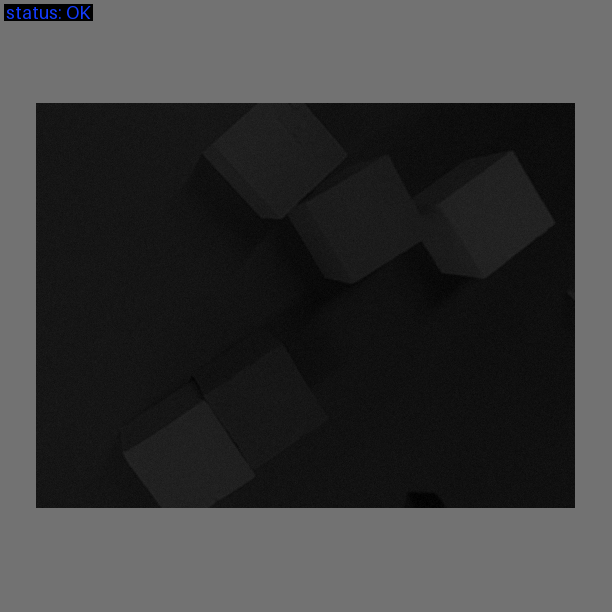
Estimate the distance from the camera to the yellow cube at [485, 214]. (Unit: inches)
16.7
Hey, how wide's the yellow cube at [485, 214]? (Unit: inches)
3.3
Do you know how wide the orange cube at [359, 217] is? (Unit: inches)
3.1
